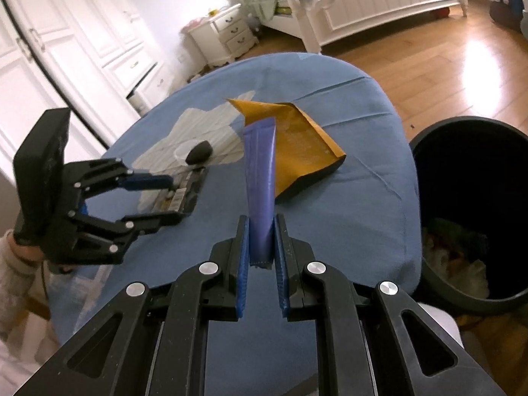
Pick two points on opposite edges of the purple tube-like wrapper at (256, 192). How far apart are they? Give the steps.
Physical size ~ 1.4 cm
Endpoints: (246, 192), (274, 192)
Apparent size = 274 - 246 = 28 px
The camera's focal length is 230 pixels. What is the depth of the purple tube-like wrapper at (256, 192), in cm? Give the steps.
Depth = focal length * physical size / apparent size = 230 * 1.4 / 28 = 11.5 cm
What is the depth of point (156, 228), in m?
0.191
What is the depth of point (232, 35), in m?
2.328
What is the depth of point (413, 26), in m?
1.417
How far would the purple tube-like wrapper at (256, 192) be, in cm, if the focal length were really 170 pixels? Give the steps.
Depth = focal length * physical size / apparent size = 170 * 1.4 / 28 = 8.5 cm
